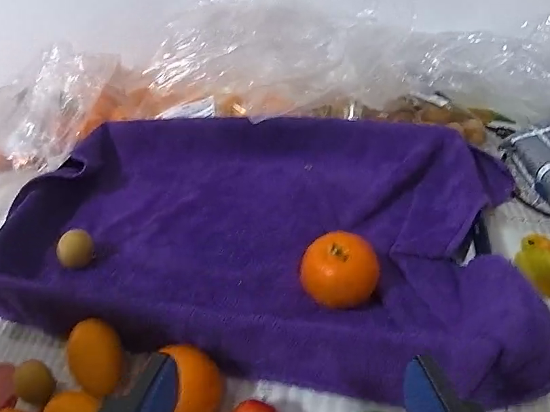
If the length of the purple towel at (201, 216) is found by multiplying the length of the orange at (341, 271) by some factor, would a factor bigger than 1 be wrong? No.
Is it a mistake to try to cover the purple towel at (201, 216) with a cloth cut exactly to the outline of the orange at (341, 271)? Yes.
